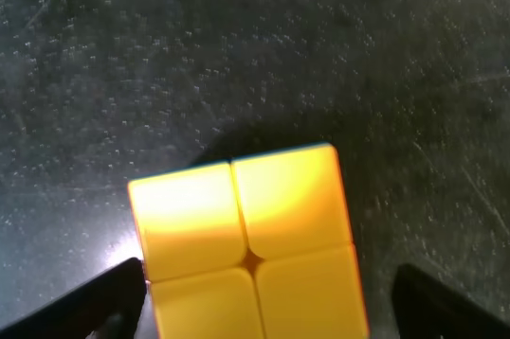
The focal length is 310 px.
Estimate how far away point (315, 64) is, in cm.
12.5
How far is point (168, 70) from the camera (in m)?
0.122
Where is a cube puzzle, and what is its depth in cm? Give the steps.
Location: (245, 229)
Opposite edges: (146, 277), (351, 239)
Span in pixels = √((351 − 146)² + (277 − 239)²) = 208 px
Physical span ≈ 5.0 cm
Depth = focal length × physical span / span in pixels = 310 × 5.0 / 208 = 7.5 cm
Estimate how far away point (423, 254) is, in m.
0.126
